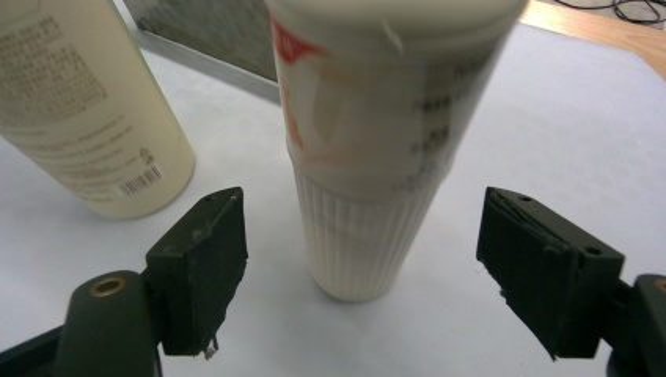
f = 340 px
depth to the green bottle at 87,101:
15.2 cm.
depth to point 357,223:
12.5 cm.
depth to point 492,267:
9.1 cm.
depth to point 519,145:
25.8 cm.
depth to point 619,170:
24.5 cm.
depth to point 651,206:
23.0 cm.
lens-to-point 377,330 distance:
18.8 cm.
